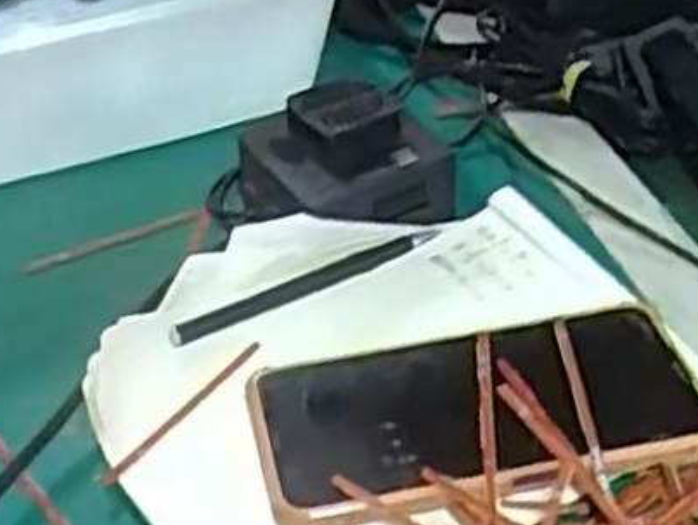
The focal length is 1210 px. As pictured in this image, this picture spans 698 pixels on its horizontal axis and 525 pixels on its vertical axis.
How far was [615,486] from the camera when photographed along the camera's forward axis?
0.434 m

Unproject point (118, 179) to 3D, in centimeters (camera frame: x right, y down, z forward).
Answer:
(-11.7, -4.2, 60.8)

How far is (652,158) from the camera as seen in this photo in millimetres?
611

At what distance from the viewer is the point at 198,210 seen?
570 millimetres

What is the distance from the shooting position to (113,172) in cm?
61.5

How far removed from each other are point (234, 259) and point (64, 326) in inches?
3.43

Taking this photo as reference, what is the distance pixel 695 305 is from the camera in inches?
20.34

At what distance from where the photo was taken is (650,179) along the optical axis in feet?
2.005

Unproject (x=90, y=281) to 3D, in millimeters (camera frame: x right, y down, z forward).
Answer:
(-118, 9, 549)

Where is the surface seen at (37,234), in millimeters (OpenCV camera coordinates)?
(-150, -13, 576)

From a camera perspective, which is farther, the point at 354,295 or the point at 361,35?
the point at 361,35

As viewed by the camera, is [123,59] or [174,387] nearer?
[174,387]

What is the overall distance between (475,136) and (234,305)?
0.183 m

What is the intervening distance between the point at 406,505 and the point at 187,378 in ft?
0.359

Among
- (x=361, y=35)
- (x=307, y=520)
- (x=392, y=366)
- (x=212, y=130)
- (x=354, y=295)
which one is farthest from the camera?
(x=361, y=35)

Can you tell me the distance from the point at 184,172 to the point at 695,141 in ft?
0.830

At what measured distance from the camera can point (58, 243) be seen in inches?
22.44

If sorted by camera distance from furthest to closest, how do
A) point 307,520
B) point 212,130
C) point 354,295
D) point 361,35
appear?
point 361,35
point 212,130
point 354,295
point 307,520

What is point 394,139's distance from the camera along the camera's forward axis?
0.543 m

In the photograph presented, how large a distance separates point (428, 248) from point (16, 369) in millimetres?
188

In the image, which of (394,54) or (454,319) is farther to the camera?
(394,54)

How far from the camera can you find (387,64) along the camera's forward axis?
27.73 inches

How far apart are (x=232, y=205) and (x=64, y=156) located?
0.098 m
